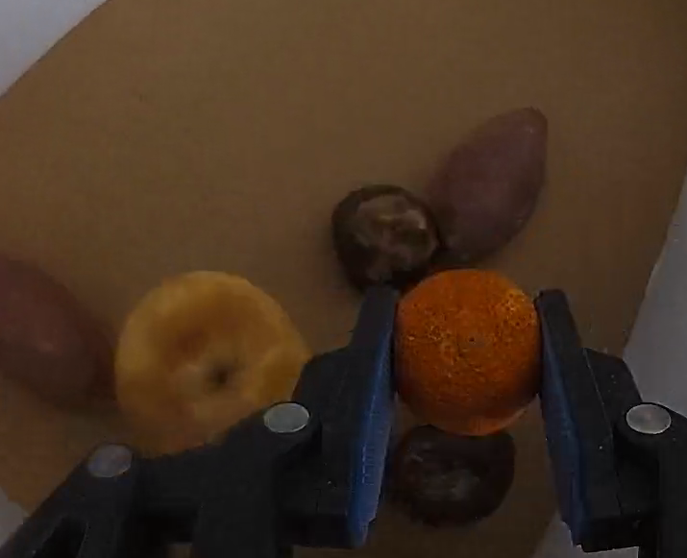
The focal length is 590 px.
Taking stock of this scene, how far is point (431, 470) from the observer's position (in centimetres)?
18.6

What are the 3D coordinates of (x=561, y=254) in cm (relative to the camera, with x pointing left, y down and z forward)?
(-9.2, -0.9, 24.1)

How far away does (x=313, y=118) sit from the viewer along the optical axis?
0.821ft

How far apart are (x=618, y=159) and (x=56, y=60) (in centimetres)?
27.6

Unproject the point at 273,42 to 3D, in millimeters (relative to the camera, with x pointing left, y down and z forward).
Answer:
(35, -108, 260)

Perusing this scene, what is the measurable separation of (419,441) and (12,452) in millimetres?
150

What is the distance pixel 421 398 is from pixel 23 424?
0.168 m

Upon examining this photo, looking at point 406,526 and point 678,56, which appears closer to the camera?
point 406,526

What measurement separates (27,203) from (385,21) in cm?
18.9

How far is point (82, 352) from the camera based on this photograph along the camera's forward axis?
0.588 ft

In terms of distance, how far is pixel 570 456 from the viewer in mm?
78

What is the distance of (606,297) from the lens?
9.32 inches

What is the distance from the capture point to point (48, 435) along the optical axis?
198mm

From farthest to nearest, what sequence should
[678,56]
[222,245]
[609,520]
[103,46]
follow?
[678,56] > [103,46] > [222,245] > [609,520]

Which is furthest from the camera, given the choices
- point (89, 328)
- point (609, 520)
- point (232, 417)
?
point (89, 328)

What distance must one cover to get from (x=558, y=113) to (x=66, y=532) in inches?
10.52

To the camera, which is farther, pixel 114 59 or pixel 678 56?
pixel 678 56

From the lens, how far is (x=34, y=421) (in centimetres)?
19.8

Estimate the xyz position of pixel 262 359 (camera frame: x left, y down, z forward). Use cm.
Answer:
(2.3, 2.4, 16.9)

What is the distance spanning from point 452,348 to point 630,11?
0.976ft

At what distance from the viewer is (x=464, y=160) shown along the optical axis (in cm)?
21.9

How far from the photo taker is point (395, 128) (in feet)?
0.831

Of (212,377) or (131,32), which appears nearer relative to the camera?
(212,377)
